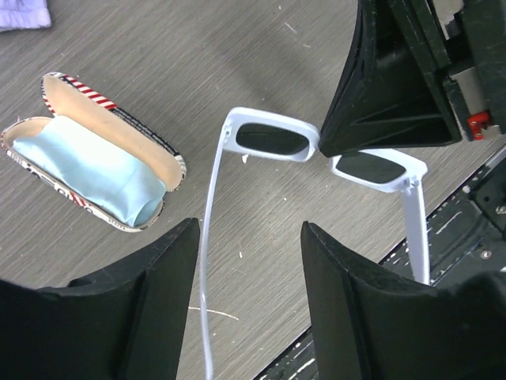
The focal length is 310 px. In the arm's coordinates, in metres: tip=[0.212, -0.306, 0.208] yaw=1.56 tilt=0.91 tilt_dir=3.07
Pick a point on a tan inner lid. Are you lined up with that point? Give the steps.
Tan inner lid: pixel (69, 103)
Going straight down, the gripper lands at: (235, 211)
Gap right in the picture ≈ -0.163 m
Gap up in the picture ≈ 0.104 m
Picture right, in the arm's axes = (cos(yaw), sin(yaw)) = (cos(1.56), sin(1.56)) = (0.011, 1.000)
Picture up, in the arm's axes = (-sin(yaw), cos(yaw)) = (-1.000, 0.011)
Move = gap right · picture right + gap up · picture up = -0.163 · (0.011, 1.000) + 0.104 · (-1.000, 0.011) = (-0.106, -0.162) m
New position = tip + move = (0.212, -0.306) + (-0.106, -0.162) = (0.106, -0.468) m
Length of the move = √((-0.106)² + (-0.162)²) = 0.194 m
Lined up (within 0.02 m)? 0.194 ≥ 0.02, so no
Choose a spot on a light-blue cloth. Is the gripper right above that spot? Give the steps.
Light-blue cloth: pixel (96, 168)
Going straight down, the gripper lands at: (235, 211)
Gap right in the picture ≈ -0.140 m
Gap up in the picture ≈ 0.042 m
Picture right, in the arm's axes = (cos(yaw), sin(yaw)) = (cos(1.56), sin(1.56)) = (0.011, 1.000)
Picture up, in the arm's axes = (-sin(yaw), cos(yaw)) = (-1.000, 0.011)
Move = gap right · picture right + gap up · picture up = -0.140 · (0.011, 1.000) + 0.042 · (-1.000, 0.011) = (-0.044, -0.140) m
New position = tip + move = (0.212, -0.306) + (-0.044, -0.140) = (0.168, -0.446) m
Length of the move = √((-0.044)² + (-0.140)²) = 0.147 m
Lined up (within 0.02 m)? 0.147 ≥ 0.02, so no
